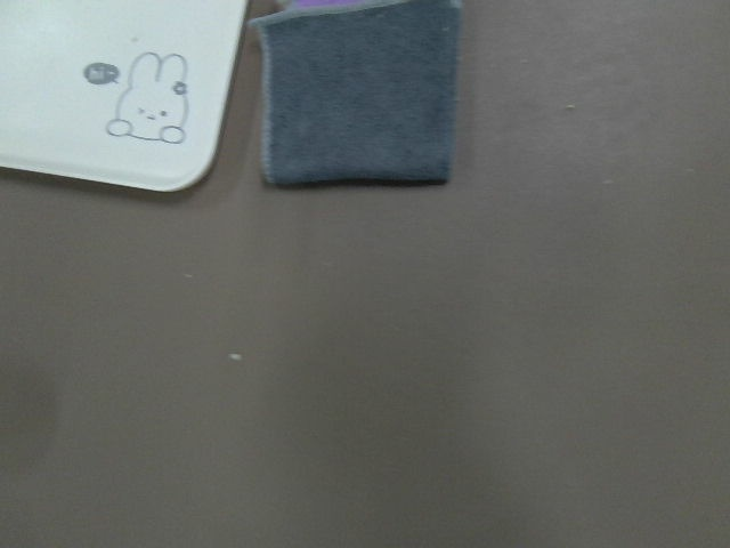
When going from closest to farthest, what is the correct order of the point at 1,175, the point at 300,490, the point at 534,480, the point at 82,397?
the point at 534,480, the point at 300,490, the point at 82,397, the point at 1,175

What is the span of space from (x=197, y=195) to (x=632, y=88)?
0.287 meters

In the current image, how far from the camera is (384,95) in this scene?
0.338 m

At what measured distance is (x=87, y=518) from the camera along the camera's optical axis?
0.355m

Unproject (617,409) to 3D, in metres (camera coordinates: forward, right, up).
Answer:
(0.309, 0.147, -0.080)

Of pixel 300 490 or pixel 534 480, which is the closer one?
pixel 534 480

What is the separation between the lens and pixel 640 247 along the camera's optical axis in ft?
1.031

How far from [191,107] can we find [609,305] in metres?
0.302

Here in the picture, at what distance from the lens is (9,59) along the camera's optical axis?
1.288 ft

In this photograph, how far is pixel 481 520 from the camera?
0.316 meters

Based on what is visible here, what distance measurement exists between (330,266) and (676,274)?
0.209 metres

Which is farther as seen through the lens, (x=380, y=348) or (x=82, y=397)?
(x=82, y=397)

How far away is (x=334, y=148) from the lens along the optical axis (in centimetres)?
34.1

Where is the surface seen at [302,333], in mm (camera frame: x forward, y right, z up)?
(342, -41, -40)

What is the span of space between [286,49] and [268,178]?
8.6 centimetres

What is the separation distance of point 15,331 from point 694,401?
0.446m

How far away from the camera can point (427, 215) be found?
0.335 metres

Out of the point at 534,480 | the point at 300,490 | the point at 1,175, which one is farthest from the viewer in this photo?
the point at 1,175

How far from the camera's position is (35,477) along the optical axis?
14.31 inches

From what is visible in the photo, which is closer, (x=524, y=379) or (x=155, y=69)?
(x=524, y=379)

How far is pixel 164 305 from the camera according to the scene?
1.177 ft

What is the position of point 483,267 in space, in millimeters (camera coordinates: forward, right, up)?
(328, 72, 3)

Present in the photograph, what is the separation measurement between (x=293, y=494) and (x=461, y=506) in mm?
105
